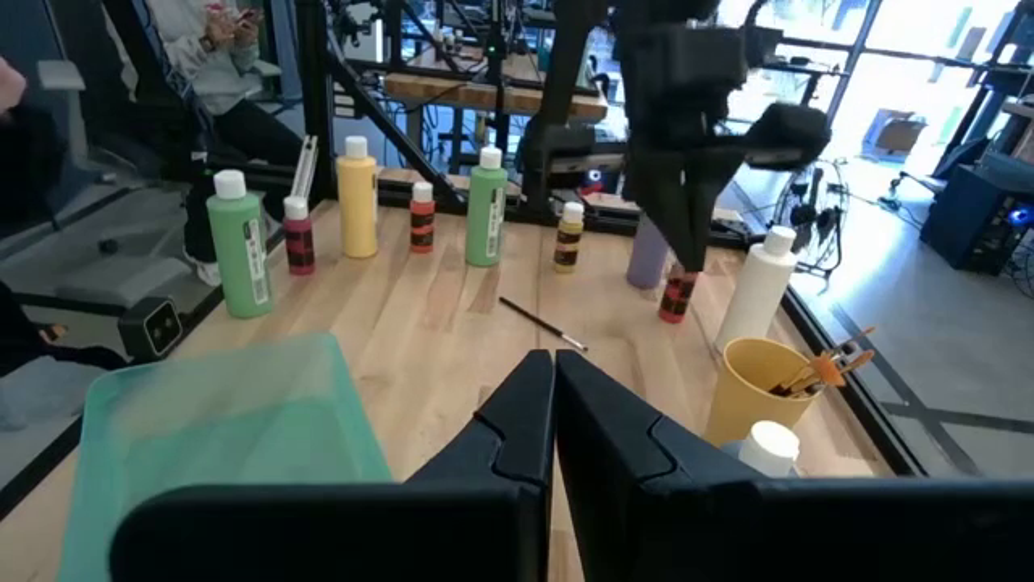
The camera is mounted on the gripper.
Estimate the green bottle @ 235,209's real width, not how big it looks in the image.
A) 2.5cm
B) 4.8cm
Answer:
B
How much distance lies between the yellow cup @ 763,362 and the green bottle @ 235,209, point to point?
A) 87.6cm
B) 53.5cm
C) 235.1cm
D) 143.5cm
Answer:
B
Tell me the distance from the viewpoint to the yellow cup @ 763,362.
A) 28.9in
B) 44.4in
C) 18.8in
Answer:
C
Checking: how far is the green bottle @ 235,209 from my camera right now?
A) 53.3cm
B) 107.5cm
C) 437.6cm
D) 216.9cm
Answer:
A
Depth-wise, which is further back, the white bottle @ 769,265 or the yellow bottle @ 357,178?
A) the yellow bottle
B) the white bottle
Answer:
A
